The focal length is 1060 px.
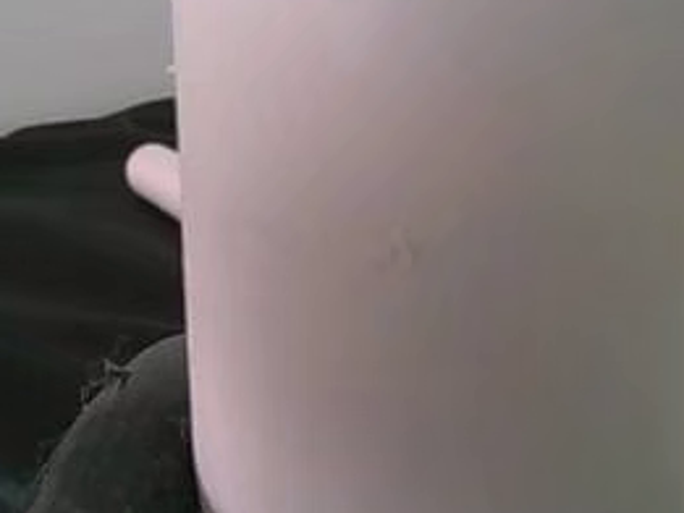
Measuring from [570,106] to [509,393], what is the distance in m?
0.02

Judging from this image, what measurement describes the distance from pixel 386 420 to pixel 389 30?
0.83 inches

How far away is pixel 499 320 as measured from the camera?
0.185 ft

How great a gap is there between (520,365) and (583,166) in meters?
0.01

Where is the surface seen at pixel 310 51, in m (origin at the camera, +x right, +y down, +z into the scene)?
(-0.002, -0.011, 0.056)

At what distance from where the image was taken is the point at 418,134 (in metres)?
0.06

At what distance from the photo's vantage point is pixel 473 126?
0.180 feet

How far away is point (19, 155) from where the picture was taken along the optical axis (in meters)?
0.60

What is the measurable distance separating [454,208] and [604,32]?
12 mm

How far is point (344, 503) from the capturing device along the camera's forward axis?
0.06 metres

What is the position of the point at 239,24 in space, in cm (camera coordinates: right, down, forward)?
(-0.6, -1.3, 5.8)

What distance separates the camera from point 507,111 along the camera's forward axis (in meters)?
0.06

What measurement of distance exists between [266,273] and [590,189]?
0.72 inches

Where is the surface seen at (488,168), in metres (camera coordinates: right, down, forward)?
(0.008, -0.005, 0.055)

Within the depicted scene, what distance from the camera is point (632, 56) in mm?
55

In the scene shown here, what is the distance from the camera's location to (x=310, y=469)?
6.0cm

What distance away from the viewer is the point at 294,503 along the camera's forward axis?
0.06m
